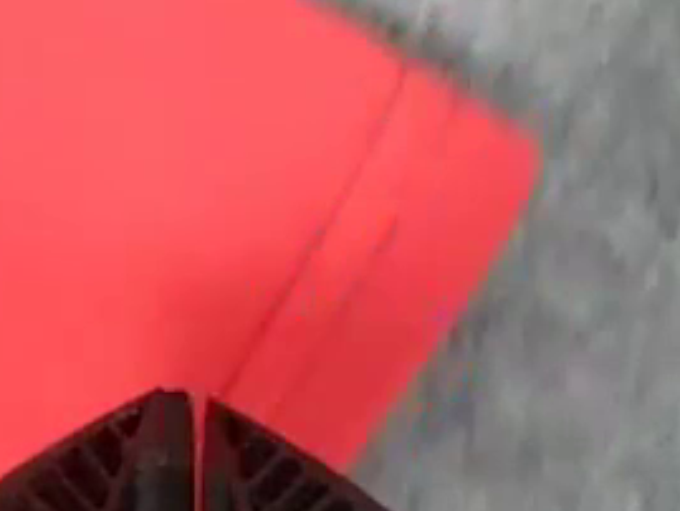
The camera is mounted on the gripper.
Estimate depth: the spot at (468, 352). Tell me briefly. Estimated at 15.0 cm.
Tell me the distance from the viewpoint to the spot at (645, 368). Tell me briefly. Roughly 15.7 cm from the viewpoint.
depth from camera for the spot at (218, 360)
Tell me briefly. 13.4 cm from the camera.
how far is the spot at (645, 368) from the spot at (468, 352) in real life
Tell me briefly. Roughly 2.6 cm.
